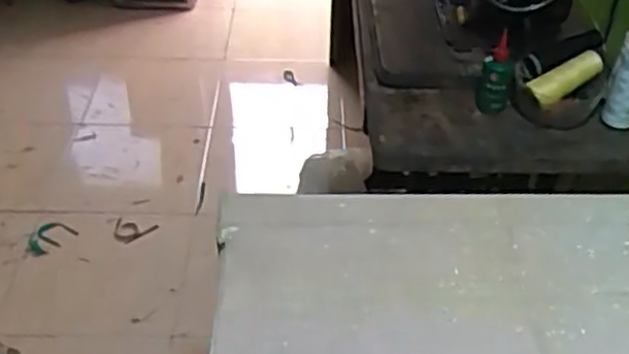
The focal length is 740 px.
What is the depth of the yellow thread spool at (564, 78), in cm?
101.0
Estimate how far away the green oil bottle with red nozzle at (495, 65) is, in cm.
102.0
